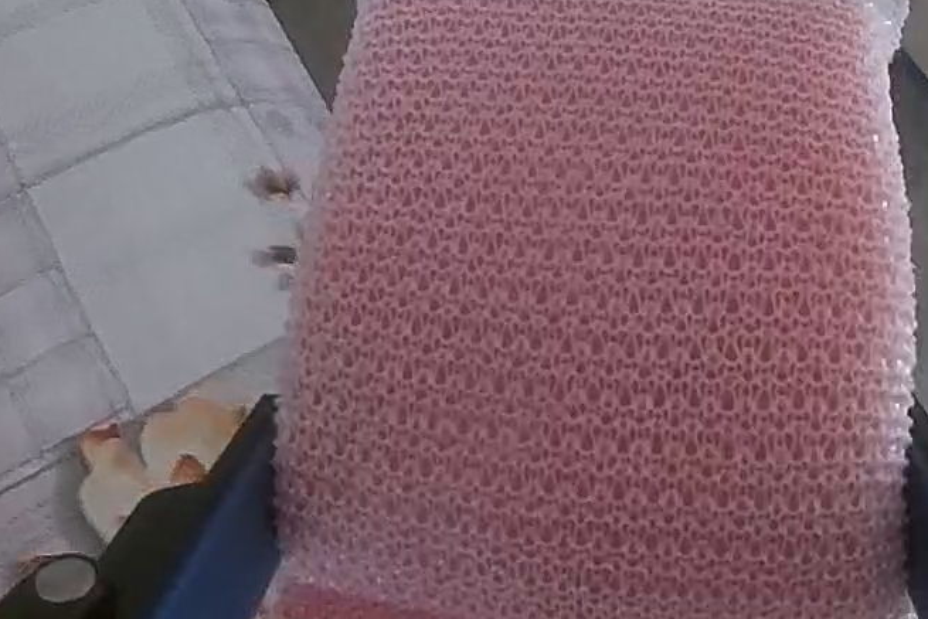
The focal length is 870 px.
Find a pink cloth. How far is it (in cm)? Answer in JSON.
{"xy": [602, 378], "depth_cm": 9.7}
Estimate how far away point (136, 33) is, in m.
0.323
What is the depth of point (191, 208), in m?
0.293
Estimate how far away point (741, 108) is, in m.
0.109
